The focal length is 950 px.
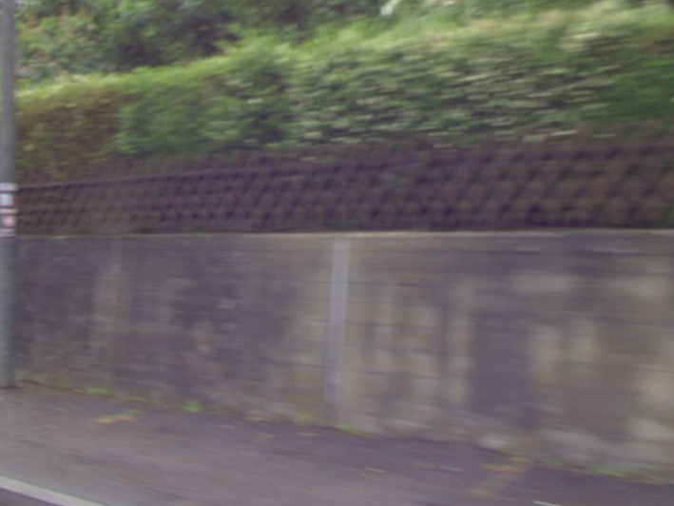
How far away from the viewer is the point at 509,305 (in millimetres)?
5720

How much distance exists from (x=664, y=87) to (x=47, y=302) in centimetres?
543

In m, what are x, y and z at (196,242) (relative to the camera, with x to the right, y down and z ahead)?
(-1.11, -0.09, 7.37)

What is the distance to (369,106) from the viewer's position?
654 centimetres

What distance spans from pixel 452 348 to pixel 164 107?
3.32 meters

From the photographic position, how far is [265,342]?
6.76 meters

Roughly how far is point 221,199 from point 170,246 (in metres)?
0.60

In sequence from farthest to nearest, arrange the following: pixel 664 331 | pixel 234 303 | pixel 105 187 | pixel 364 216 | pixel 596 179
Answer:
pixel 105 187
pixel 234 303
pixel 364 216
pixel 596 179
pixel 664 331

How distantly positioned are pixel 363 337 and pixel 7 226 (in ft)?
14.1

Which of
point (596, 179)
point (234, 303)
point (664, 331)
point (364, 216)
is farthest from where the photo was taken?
point (234, 303)

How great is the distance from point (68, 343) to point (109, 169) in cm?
152

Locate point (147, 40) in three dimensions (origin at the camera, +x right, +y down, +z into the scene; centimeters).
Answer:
(-211, -229, 1034)

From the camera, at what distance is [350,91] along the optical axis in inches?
262

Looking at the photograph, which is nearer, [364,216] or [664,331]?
[664,331]

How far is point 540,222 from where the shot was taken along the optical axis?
20.3 ft

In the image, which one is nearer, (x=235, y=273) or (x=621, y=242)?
(x=621, y=242)

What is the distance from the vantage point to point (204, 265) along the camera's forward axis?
7.16 meters

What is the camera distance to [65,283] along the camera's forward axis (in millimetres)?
8150

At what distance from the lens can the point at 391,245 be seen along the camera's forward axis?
20.5ft

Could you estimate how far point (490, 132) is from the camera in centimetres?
608

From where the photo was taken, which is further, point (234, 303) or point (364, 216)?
point (234, 303)

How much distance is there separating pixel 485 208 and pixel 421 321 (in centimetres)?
79

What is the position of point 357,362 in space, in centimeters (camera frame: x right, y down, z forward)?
(13, 70, 629)
